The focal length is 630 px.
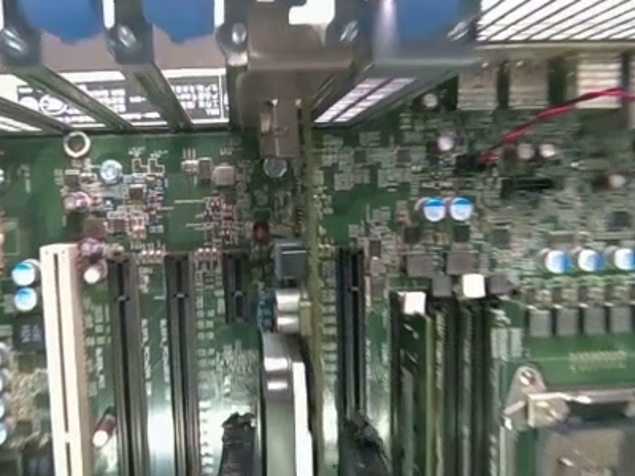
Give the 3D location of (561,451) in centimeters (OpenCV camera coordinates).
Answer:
(9.2, 8.1, 24.2)

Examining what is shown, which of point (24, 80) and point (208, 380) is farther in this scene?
point (208, 380)

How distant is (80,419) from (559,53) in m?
0.199

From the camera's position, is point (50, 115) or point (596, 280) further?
point (596, 280)

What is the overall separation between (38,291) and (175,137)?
0.072 m

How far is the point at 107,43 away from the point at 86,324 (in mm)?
132

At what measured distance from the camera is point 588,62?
0.672 feet

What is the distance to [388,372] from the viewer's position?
232 mm

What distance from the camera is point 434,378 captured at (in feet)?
0.762

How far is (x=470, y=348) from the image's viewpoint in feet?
0.773

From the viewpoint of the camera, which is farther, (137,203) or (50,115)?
(137,203)

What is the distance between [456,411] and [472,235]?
0.066m

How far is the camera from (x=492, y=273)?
0.232 metres

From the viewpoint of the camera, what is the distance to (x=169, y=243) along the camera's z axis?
220mm

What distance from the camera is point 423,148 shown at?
0.754ft

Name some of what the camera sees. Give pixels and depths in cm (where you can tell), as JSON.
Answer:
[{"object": "thin dark gpu card", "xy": [286, 419]}, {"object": "green motherboard", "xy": [397, 214], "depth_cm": 23.0}]

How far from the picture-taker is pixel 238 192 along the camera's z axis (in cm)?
22.2

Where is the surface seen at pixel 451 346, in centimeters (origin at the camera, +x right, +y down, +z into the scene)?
(4.9, 4.0, 23.3)
